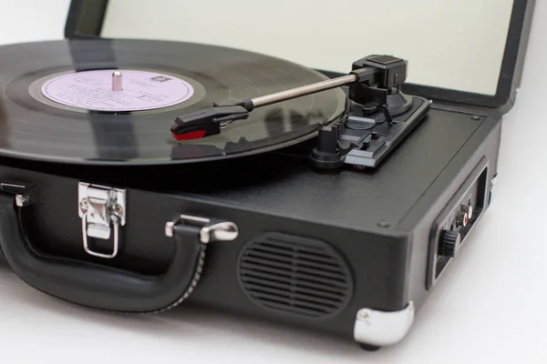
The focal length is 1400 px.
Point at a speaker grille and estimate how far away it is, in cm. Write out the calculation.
Location: (294, 275)
Opposite edges: (240, 259), (351, 291)
Size in the image = sqrt((351 - 240)**2 + (291 - 259)**2) = 116 px
Actual size ~ 6.5 cm
Depth = focal length * actual size / size in the image = 1400 * 6.5 / 116 = 78.4 cm
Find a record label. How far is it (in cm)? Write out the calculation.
Location: (117, 89)
Opposite edges: (42, 89), (193, 91)
Size in the image = sqrt((193 - 42)**2 + (91 - 89)**2) = 151 px
Actual size ~ 10.1 cm
Depth = focal length * actual size / size in the image = 1400 * 10.1 / 151 = 93.6 cm
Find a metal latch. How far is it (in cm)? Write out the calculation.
Location: (101, 214)
Opposite edges: (98, 185), (106, 257)
Size in the image = sqrt((106 - 98)**2 + (257 - 185)**2) = 72 px
Actual size ~ 4.3 cm
Depth = focal length * actual size / size in the image = 1400 * 4.3 / 72 = 83.6 cm
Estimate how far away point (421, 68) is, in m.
1.079
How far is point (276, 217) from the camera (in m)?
0.781
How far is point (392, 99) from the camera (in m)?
0.948
